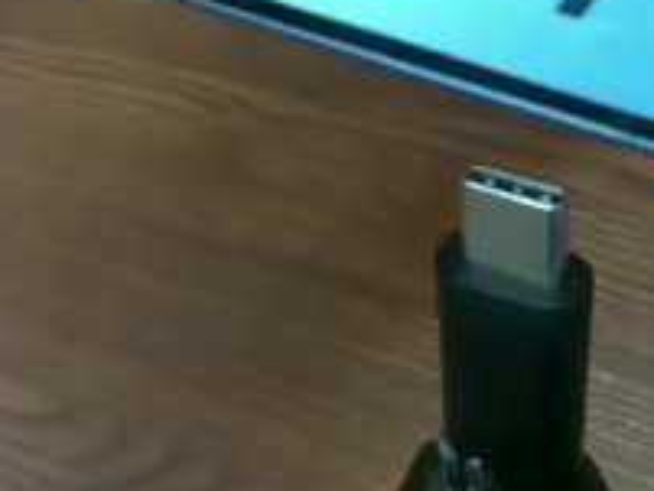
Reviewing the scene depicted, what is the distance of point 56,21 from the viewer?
0.583 meters

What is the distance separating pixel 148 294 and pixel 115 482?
0.266 ft

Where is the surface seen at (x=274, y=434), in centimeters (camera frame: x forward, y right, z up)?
(45.6, -1.8, -7.6)

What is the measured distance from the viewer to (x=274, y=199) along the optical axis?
0.482 meters

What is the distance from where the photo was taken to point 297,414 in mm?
452

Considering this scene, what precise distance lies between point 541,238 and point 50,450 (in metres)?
0.465

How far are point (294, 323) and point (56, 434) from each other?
12.8 cm

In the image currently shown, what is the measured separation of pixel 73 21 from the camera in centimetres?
57.7

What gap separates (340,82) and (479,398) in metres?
0.401

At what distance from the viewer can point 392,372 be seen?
1.422ft

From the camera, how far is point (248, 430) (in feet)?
1.518

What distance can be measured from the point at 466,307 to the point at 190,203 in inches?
16.90

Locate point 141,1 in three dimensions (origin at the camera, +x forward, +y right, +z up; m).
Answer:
(0.555, -0.092, 0.125)

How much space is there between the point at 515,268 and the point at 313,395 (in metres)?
0.372

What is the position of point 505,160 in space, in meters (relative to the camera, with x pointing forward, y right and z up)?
(0.427, 0.074, 0.034)

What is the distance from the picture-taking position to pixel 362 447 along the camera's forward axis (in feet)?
1.422

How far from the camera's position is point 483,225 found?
8.3 centimetres

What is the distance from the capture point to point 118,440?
0.497 metres
